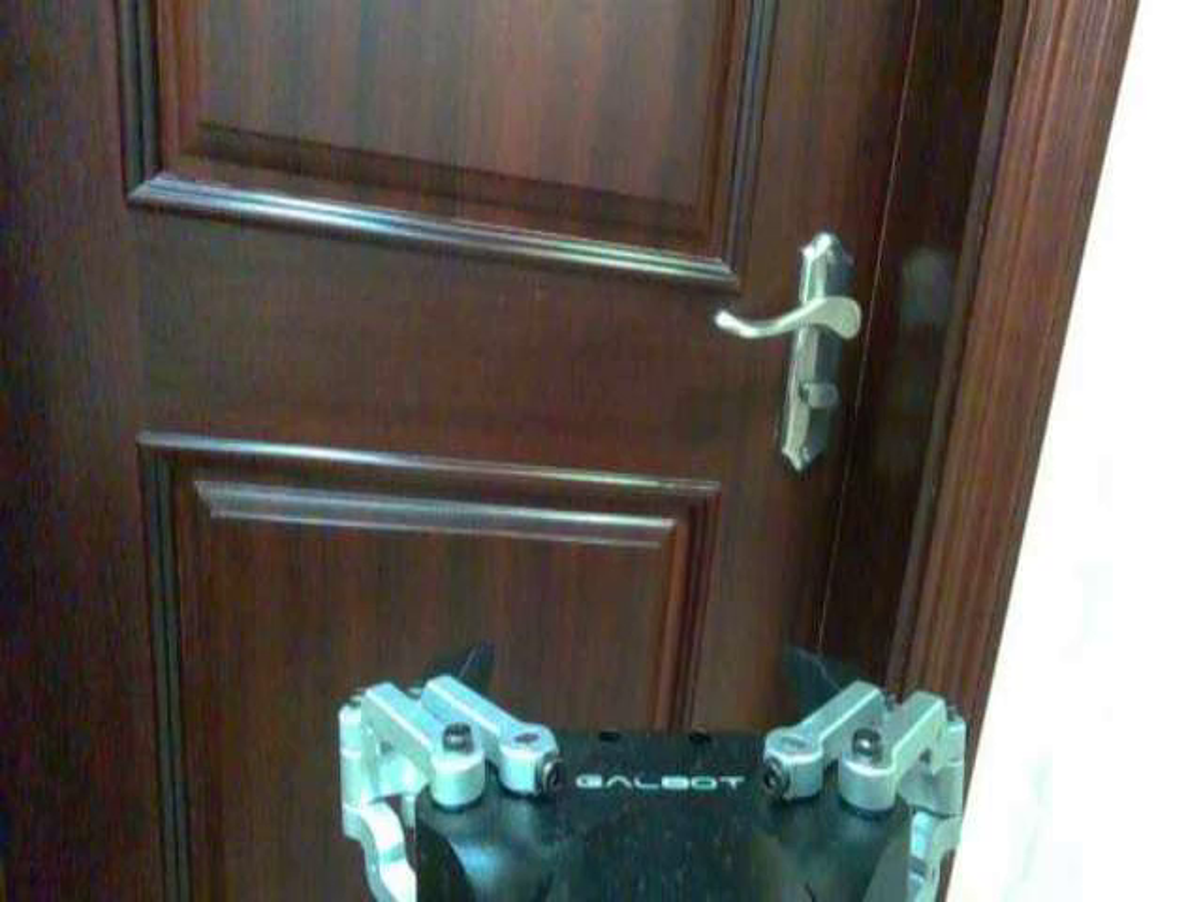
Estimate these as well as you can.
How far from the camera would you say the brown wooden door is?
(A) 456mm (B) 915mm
A
